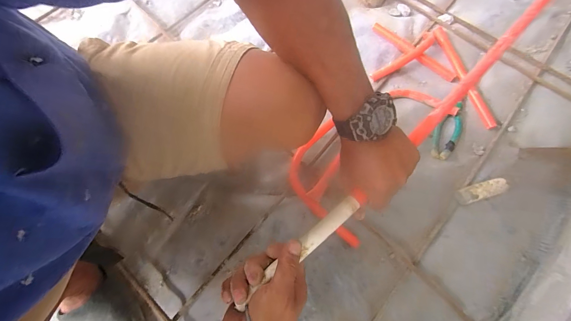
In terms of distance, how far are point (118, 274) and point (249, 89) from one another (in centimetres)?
46.1

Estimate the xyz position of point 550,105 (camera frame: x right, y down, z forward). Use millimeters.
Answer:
(666, -137, 703)

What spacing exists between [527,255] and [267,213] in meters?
0.537

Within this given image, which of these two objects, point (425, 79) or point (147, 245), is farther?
point (425, 79)

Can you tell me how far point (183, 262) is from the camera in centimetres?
58.6

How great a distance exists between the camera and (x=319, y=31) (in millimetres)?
260

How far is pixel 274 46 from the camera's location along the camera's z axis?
286 millimetres

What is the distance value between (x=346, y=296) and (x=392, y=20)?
76.7 cm

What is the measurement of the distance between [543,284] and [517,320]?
8.2 cm

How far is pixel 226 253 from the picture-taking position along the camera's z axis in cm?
58.8

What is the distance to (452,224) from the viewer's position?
581mm

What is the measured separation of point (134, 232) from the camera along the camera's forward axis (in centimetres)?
60.1

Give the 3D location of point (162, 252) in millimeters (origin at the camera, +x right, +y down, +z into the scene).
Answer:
(-262, 195, 593)

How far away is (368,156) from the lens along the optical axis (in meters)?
0.345

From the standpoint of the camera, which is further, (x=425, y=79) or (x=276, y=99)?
(x=425, y=79)

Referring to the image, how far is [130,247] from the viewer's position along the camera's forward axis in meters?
0.592

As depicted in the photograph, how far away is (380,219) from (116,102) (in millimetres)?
517

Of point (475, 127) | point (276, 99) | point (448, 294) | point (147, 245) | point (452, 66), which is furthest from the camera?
point (452, 66)

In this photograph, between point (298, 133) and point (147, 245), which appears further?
point (147, 245)

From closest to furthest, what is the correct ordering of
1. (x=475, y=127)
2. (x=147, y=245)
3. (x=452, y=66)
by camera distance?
(x=147, y=245) → (x=475, y=127) → (x=452, y=66)

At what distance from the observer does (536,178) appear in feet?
2.096

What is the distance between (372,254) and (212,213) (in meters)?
0.353

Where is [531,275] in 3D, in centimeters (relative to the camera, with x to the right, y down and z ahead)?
(47.5, 22.1, 53.9)
